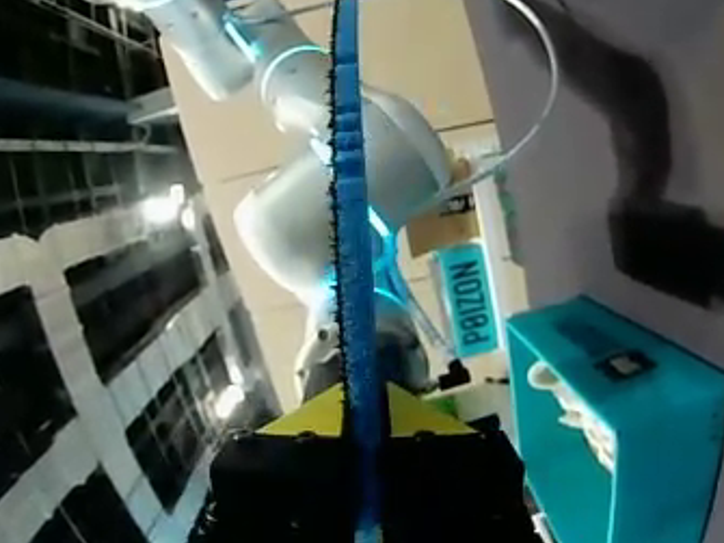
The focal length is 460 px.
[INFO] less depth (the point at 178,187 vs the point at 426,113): point at 426,113
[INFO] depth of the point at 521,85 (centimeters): 71
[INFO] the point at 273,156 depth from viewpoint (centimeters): 217
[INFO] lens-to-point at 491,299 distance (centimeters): 161
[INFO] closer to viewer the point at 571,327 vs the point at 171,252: point at 571,327
